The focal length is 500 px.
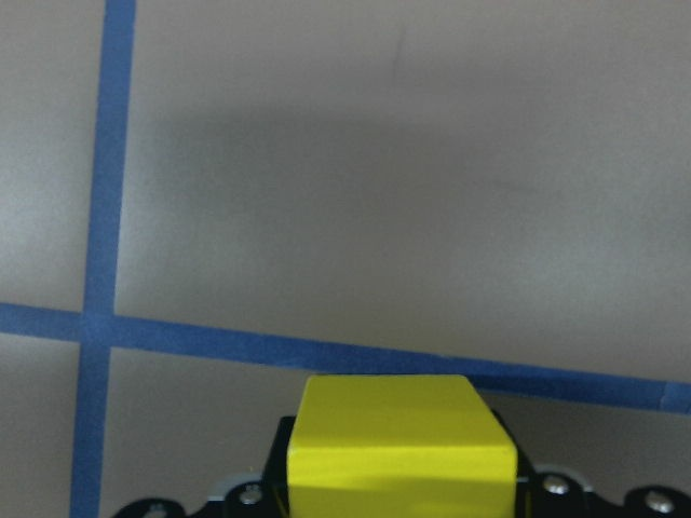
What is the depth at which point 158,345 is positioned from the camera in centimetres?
16.5

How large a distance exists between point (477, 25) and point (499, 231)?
64 millimetres

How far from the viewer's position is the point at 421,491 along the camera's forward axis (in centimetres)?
11.4

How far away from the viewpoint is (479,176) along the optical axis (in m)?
0.158

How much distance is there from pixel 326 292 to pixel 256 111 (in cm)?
6.2

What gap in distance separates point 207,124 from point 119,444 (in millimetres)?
110

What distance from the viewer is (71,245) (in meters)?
0.163

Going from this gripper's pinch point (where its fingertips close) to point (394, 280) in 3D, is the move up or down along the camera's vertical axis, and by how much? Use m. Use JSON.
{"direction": "up", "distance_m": 0.051}

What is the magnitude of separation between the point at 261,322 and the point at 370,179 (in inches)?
2.29

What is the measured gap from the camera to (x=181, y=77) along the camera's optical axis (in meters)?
0.158

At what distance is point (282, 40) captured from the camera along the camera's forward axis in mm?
156

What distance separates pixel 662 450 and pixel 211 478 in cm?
15.0

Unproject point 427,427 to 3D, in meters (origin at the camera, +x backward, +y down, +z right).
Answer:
(-0.123, 0.042, 0.019)

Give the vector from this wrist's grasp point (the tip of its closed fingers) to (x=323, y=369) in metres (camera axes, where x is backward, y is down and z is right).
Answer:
(-0.004, -0.022, -0.021)

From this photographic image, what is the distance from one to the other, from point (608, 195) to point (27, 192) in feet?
0.611

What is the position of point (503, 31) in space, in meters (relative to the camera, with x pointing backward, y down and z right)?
(-0.155, -0.070, 0.048)

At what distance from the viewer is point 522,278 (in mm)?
160

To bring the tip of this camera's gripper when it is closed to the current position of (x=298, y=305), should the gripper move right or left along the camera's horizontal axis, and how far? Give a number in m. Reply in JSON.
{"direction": "left", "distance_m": 0.029}

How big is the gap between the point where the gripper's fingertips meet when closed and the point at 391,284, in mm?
50

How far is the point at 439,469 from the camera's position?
0.114m

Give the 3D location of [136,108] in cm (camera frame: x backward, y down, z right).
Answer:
(-15.9, -4.8, -6.8)

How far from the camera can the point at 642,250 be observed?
15.9cm

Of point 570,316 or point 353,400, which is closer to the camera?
point 353,400

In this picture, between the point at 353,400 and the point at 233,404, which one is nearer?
the point at 353,400
